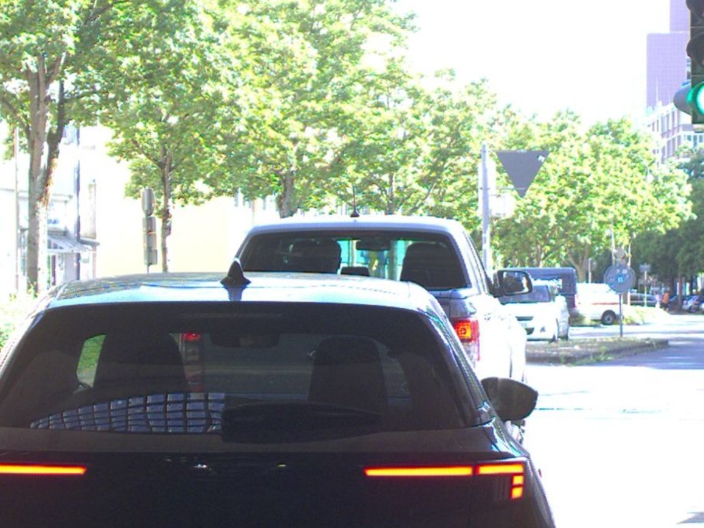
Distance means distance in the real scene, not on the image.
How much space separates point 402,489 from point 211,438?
481 millimetres

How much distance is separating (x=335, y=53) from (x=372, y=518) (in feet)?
184

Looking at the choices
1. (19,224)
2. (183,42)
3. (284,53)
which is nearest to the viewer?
(183,42)

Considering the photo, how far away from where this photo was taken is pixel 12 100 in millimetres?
59430

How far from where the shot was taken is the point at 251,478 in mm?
6575

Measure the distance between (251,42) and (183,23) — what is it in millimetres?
1498

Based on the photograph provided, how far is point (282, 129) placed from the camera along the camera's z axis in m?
66.0

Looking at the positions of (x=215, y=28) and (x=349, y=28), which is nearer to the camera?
(x=215, y=28)

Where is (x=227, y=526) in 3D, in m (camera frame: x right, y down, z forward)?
(-0.31, 0.64, 6.61)

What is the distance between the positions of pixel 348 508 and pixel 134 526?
0.56 m

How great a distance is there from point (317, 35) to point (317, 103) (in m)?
1.77

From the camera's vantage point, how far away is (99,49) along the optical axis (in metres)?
49.1

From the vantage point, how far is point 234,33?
52.3 m

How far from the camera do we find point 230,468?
260 inches

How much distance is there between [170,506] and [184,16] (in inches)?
1799

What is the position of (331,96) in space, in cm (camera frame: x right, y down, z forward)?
(-54, -454, 7361)

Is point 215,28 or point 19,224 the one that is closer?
point 215,28

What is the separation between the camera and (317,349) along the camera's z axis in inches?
272

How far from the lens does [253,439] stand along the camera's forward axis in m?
6.62

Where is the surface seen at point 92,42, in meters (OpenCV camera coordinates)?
(-4.72, -3.99, 49.05)

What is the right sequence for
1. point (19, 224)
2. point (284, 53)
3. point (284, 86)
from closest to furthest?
point (284, 86)
point (284, 53)
point (19, 224)

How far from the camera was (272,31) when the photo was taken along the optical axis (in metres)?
62.8

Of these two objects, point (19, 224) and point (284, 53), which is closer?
point (284, 53)
